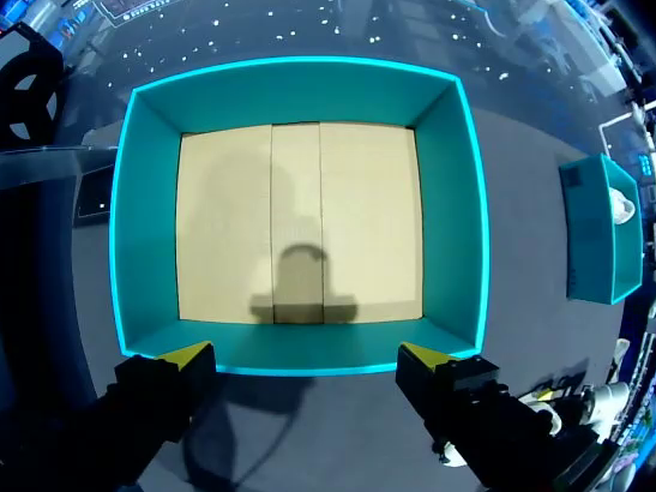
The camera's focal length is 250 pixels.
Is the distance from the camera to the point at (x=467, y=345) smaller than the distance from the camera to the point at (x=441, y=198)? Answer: Yes
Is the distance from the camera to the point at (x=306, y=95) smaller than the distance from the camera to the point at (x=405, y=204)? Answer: Yes
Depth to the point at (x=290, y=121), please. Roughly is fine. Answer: 33 centimeters
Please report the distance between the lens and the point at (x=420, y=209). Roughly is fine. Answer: 35 centimeters
